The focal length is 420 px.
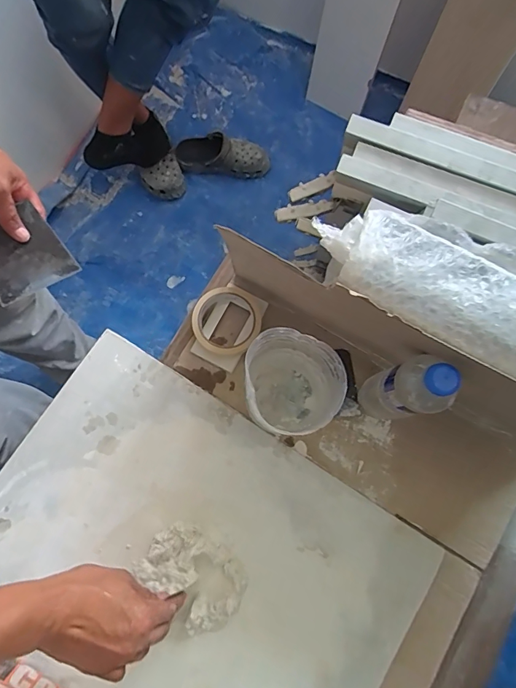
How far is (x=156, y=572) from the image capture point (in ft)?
1.792

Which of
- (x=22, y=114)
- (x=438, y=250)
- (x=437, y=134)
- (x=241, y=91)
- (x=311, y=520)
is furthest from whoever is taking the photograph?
(x=241, y=91)

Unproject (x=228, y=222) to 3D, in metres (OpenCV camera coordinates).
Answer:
(-0.086, -0.351, 1.222)

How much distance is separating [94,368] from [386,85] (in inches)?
51.33

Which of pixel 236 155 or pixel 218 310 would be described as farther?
pixel 236 155

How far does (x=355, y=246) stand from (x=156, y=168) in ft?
3.322

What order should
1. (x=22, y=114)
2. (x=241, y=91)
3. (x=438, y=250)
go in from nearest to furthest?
1. (x=438, y=250)
2. (x=22, y=114)
3. (x=241, y=91)

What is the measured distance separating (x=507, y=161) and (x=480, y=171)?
2.7 cm

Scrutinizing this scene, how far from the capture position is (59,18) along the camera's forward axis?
0.781 m

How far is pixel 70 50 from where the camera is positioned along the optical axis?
916 millimetres

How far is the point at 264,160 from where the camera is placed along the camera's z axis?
1.251 m

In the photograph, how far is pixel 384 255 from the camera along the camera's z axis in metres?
0.396

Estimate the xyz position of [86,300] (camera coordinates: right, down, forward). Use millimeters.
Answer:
(-484, -122, 1195)

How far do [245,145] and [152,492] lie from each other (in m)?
1.036

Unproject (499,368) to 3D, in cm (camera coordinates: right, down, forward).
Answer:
(21.6, 2.2, 37.7)

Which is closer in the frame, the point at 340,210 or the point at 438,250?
the point at 438,250

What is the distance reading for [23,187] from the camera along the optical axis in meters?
0.498

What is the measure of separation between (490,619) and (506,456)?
21.4cm

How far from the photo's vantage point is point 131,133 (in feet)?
3.785

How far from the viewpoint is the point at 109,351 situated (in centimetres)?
61.7

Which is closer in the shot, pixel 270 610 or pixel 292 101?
pixel 270 610

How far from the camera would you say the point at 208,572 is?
0.552m

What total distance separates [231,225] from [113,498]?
85.6cm
